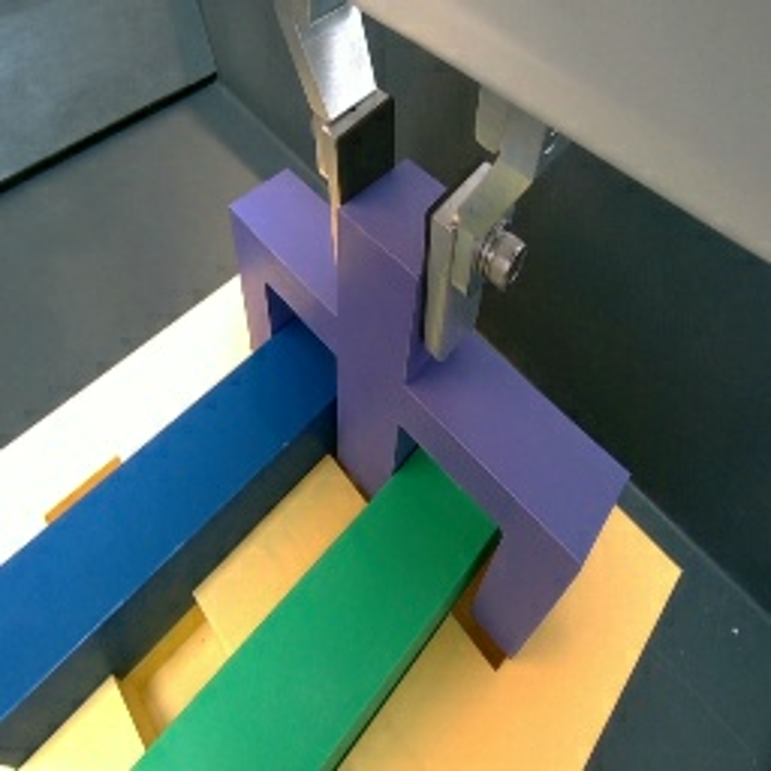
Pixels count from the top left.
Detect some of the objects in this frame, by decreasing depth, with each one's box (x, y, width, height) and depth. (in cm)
1. yellow base board: [45, 458, 75, 66]; 20.7 cm
2. yellow base board: [196, 458, 168, 196]; 19.9 cm
3. yellow base board: [120, 605, 106, 139]; 19.3 cm
4. yellow base board: [340, 512, 341, 259]; 17.0 cm
5. blue bar: [0, 322, 334, 443]; 15.3 cm
6. green bar: [136, 452, 364, 319]; 14.6 cm

